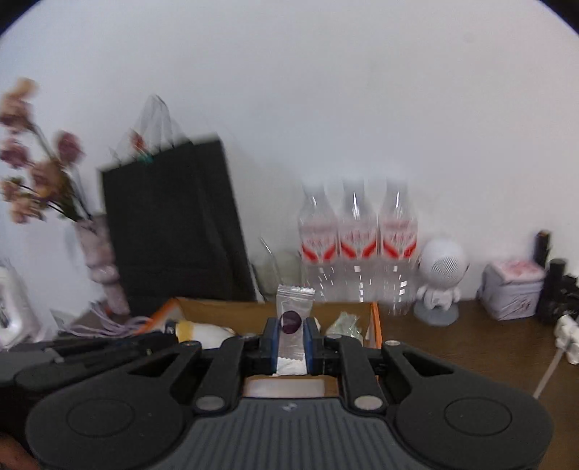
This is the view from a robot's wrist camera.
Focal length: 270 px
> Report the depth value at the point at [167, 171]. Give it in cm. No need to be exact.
37
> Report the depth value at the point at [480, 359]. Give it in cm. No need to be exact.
29
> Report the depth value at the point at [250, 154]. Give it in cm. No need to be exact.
43
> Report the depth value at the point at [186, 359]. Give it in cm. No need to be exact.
7
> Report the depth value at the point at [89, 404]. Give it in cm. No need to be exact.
4
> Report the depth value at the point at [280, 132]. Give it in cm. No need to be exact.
41
